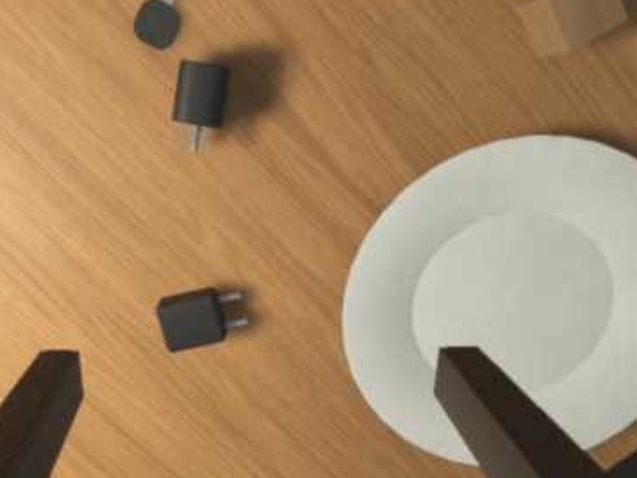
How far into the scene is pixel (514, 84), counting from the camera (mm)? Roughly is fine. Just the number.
365
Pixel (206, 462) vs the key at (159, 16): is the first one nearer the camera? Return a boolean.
false
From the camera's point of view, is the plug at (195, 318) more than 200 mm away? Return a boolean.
true
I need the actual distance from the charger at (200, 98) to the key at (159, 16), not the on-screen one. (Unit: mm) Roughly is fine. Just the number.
65
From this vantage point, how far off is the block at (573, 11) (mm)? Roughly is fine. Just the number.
326
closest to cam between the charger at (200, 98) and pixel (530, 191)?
charger at (200, 98)
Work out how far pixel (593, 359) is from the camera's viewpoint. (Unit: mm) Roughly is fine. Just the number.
412
